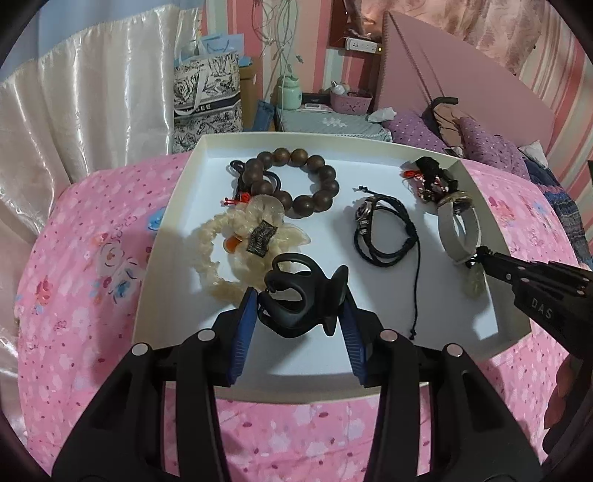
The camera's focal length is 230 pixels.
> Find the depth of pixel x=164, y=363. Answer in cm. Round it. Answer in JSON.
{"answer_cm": 6}
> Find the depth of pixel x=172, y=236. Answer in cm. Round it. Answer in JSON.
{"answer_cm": 17}
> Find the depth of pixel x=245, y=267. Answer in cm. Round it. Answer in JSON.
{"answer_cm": 17}
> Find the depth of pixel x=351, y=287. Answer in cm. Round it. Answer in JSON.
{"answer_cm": 17}
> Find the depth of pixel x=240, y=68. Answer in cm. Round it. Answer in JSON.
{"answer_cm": 63}
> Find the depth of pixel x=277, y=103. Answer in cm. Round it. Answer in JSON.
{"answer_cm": 95}
